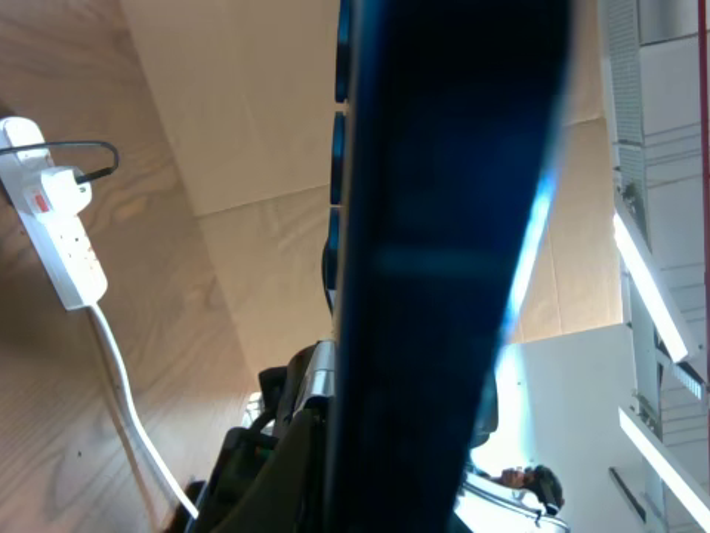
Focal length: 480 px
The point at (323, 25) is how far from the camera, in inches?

Looks like 31.9in.

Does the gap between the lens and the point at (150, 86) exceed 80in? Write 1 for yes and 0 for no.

0

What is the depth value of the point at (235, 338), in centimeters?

About 101.0cm from the camera.

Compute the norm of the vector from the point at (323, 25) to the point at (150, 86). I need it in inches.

It comes to 13.1in.

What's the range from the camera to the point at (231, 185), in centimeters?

92.0cm.

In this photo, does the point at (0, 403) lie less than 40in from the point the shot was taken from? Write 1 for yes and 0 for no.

1

